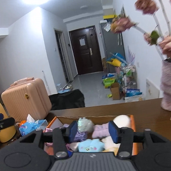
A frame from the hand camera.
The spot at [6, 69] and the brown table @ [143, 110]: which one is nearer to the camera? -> The brown table @ [143, 110]
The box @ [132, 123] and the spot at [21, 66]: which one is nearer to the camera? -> The box @ [132, 123]
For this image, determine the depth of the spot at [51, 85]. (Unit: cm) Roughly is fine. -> 283 cm
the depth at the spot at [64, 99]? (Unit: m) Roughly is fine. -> 1.23 m
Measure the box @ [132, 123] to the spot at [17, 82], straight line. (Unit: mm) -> 651 mm
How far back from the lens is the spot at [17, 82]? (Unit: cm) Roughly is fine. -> 57 cm
